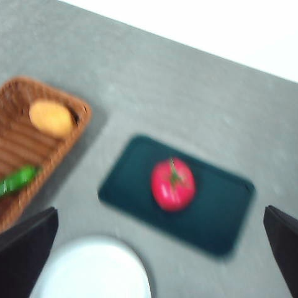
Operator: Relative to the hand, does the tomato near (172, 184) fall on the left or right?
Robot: right
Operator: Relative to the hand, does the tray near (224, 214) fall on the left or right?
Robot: right
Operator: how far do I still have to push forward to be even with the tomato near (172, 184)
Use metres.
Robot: 0.305
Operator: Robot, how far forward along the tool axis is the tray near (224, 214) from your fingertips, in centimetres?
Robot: 32.5
